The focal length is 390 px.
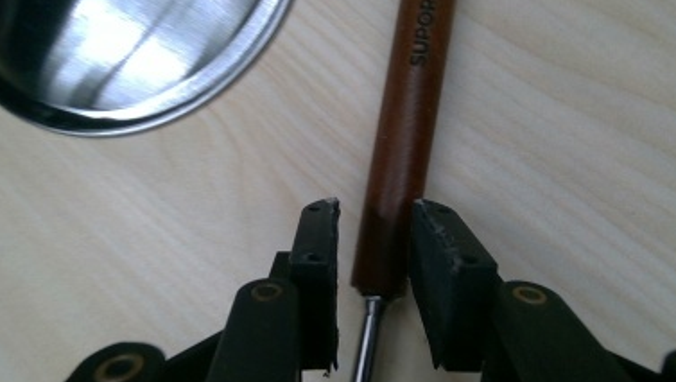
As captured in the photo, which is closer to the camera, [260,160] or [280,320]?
[280,320]

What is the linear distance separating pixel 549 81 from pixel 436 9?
4.4cm

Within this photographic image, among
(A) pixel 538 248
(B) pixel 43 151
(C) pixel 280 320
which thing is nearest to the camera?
(C) pixel 280 320

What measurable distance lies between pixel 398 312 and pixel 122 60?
13.7 cm

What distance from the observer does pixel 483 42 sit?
0.439ft

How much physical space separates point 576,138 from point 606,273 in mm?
43

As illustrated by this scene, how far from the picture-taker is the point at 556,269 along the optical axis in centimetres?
12.2

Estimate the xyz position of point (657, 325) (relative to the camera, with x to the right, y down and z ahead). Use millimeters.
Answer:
(96, 41, 116)

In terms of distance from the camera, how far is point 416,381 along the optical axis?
0.401ft

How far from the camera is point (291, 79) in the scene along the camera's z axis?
14.1 cm

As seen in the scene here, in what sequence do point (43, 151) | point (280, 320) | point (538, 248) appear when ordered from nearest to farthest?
point (280, 320) → point (538, 248) → point (43, 151)

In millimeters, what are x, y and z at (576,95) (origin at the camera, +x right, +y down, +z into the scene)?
(78, -31, 128)

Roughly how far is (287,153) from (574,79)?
99mm

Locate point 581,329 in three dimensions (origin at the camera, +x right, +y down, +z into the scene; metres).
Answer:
(0.037, 0.021, 0.058)

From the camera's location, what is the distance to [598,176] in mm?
124

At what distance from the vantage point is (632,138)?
12.4 centimetres

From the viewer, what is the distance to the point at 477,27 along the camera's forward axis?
13.5cm

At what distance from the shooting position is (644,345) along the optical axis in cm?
11.6

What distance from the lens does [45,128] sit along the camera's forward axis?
14.9 centimetres

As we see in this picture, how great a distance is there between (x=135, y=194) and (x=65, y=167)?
31mm

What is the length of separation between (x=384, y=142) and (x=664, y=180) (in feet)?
0.289

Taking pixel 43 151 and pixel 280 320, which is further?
pixel 43 151
